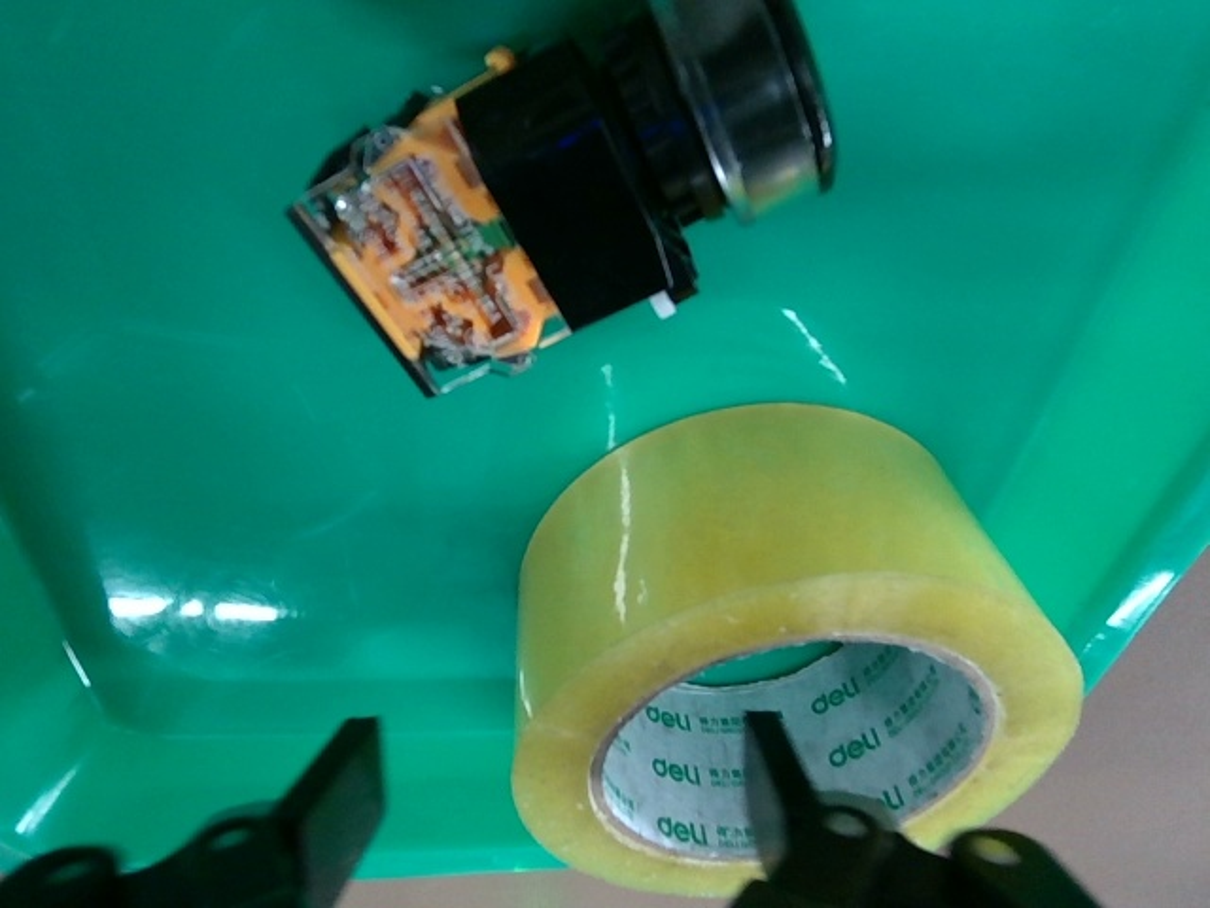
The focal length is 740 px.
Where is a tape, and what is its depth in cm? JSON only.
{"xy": [745, 538], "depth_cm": 12.4}
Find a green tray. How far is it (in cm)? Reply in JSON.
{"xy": [261, 543], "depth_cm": 15.8}
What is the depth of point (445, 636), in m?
0.182
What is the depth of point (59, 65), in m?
0.102
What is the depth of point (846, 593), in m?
0.116
